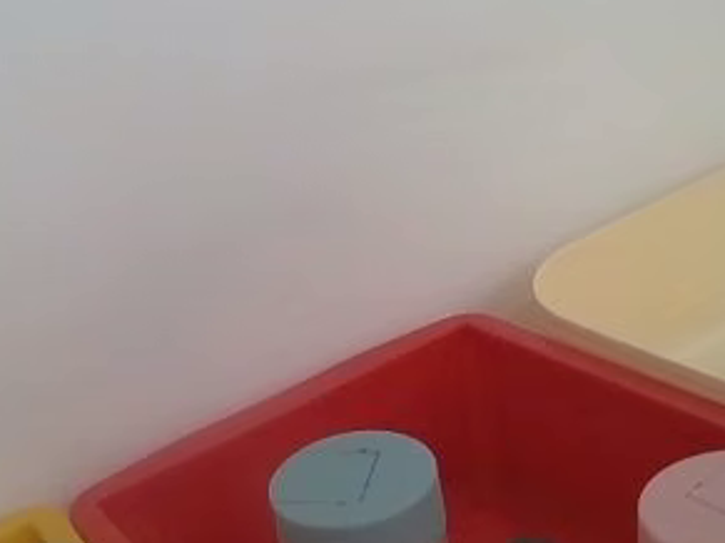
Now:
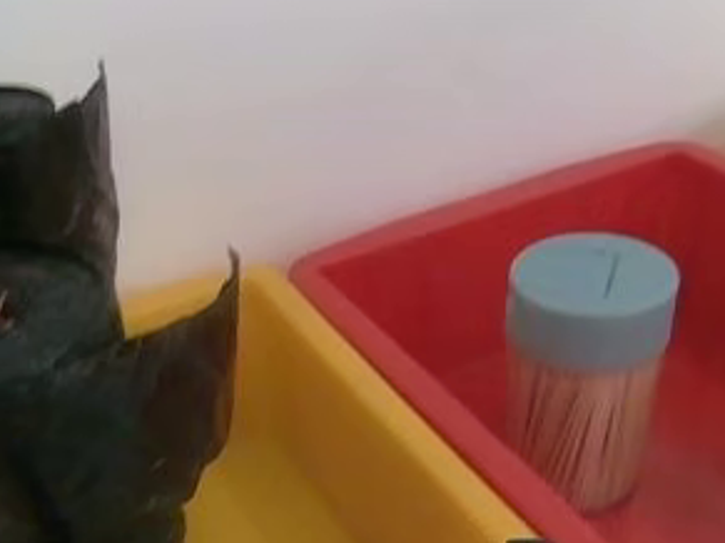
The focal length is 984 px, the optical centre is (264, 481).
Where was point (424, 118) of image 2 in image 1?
[190, 336]
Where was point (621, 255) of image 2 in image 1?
[381, 452]
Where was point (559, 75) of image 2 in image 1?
[326, 274]
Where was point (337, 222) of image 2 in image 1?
[120, 450]
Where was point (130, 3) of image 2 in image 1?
out of view
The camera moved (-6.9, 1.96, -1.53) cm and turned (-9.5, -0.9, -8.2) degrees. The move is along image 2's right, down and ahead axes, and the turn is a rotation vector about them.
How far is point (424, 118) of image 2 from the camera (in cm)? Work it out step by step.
Match in image 1: (190, 336)
Lens distortion: small
With the camera's turn undone = (190, 336) rotated by (9.5, 0.9, 8.2) degrees = (237, 156)
Shift in x = 237 − 424 = -187 px
Pixels from centre = 237 − 264 = -27 px
Depth = (focal length × move right − pixels from centre × move ahead) ÷ shift = (984 × (-6.9) − (-27) × (-1.53)) ÷ (-187) = (-6789.6 − 41.31) ÷ (-187) = -6830.91 ÷ (-187) = 36.5 cm
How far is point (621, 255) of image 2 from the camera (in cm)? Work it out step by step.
Match in image 1: (381, 452)
Lens distortion: small
With the camera's turn undone = (381, 452) rotated by (9.5, 0.9, 8.2) degrees = (414, 305)
Shift in x = 414 − 621 = -207 px
Pixels from centre = 414 − 264 = 150 px
Depth = (focal length × move right − pixels from centre × move ahead) ÷ shift = (984 × (-6.9) − 150 × (-1.53)) ÷ (-207) = (-6789.6 − (-229.5)) ÷ (-207) = -6560.1 ÷ (-207) = 31.7 cm
